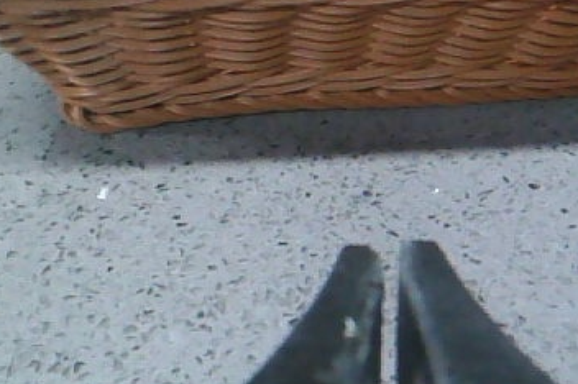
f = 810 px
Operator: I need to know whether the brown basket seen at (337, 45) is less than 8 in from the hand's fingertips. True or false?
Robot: True.
